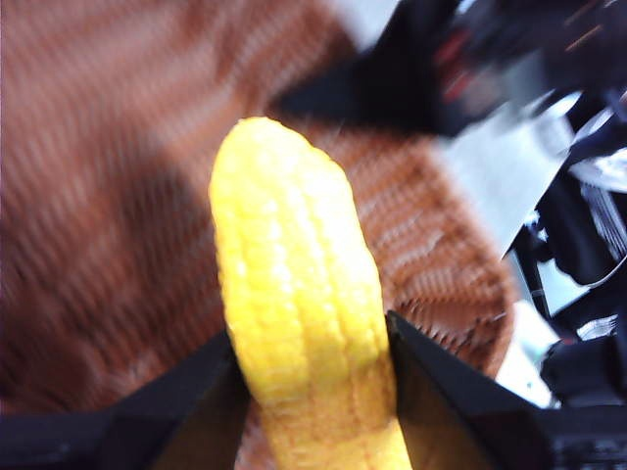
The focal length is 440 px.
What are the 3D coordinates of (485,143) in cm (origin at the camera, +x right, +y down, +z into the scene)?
(20.3, -11.4, 55.2)

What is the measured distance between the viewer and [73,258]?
22.2 cm

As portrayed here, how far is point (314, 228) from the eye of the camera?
114 millimetres

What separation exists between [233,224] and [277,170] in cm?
1.8

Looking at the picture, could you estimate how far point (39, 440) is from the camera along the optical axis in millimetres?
67

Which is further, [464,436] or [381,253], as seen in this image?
[381,253]

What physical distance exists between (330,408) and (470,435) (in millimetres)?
48

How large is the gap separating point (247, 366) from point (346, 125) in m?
0.151

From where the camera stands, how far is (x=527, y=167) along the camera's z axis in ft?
1.903

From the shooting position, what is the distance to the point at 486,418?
8.2cm

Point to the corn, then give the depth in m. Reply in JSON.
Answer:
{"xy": [300, 305], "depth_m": 0.114}

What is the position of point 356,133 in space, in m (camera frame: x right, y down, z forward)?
(0.022, -0.065, 0.281)

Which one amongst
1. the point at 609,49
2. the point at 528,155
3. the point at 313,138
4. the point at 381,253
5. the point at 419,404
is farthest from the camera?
the point at 528,155

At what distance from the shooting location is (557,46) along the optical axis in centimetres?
19.5

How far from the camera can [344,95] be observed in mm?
227

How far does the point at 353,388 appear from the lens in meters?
0.123

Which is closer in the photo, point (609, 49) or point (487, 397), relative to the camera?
point (487, 397)

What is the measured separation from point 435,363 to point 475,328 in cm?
17.2
